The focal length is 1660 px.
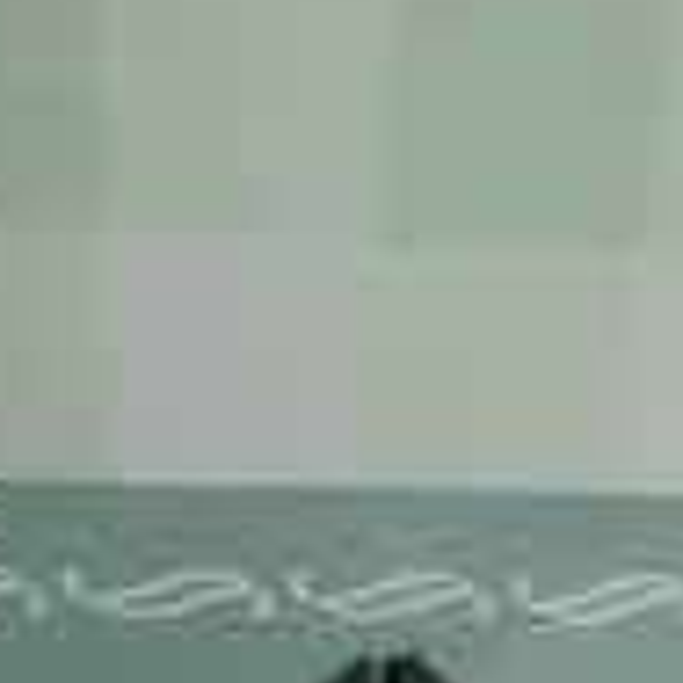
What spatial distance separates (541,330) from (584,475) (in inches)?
1.05

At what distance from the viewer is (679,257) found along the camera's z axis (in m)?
0.26

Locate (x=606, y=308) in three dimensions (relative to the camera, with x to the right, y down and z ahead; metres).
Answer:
(0.042, -0.005, 0.266)

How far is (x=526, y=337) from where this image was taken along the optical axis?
10.51 inches

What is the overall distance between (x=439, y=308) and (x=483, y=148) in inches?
1.04

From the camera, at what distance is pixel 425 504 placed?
275 millimetres

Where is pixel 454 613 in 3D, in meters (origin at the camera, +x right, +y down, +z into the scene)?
(0.019, 0.046, 0.281)

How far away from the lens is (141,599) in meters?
0.28

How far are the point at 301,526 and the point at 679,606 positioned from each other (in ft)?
0.22

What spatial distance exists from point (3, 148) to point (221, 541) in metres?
0.07

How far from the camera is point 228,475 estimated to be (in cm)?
27.1

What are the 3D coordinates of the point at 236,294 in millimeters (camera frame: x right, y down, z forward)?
(-17, -7, 262)

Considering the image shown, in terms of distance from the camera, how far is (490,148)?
257 millimetres

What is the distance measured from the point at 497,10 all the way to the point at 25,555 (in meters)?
0.12

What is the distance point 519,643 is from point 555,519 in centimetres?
2.3

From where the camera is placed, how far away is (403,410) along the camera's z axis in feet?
0.88

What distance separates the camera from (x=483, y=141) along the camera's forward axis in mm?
257

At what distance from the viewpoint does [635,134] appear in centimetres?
25.8
